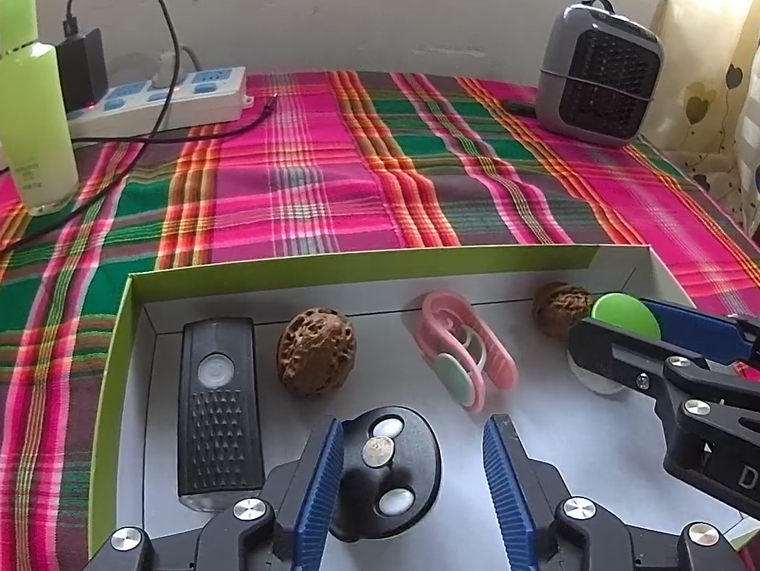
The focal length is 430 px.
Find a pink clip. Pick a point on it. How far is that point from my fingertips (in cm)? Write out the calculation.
Where the fingertips would meet: pixel (411, 429), depth: about 13.1 cm
Pink clip: pixel (463, 357), depth: about 15.4 cm
Ahead = object depth - fingertip depth = 15.4 - 13.1 = 2.3 cm
Right of the fingertips: about 1.9 cm
Down from the fingertips: about -2.1 cm
Straight-line distance = sqrt(ahead^2 + right^2 + down^2) = sqrt(2.3^2 + 1.9^2 + (-2.1)^2) = 3.6 cm
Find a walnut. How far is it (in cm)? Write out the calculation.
Pixel: (317, 352)
Opposite edges: (316, 308), (316, 396)
Apparent size = 396 - 308 = 88 px
Physical size: about 3.0 cm
Depth = focal length * physical size / apparent size = 430 * 3.0 / 88 = 14.7 cm
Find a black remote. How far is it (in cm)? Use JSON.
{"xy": [219, 402], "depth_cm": 12.2}
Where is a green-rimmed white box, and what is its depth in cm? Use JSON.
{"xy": [125, 347], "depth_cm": 12.2}
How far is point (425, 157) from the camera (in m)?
0.28
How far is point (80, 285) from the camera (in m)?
0.17
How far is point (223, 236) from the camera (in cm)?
20.1
